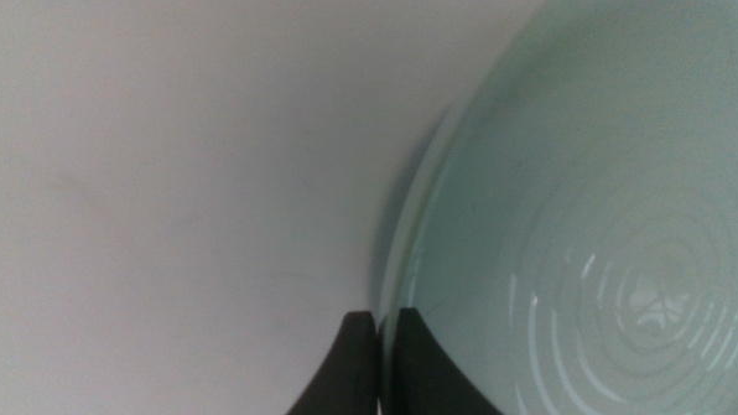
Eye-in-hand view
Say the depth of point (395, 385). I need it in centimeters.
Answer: 10.2
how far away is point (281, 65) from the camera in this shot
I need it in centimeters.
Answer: 21.7
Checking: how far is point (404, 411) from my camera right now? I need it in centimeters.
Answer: 9.3
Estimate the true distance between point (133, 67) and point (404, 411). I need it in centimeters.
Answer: 16.2
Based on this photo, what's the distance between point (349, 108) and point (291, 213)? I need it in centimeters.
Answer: 4.9
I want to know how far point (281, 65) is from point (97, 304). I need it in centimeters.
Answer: 11.1
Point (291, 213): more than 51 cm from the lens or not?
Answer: No
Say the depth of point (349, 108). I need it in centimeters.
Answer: 22.9
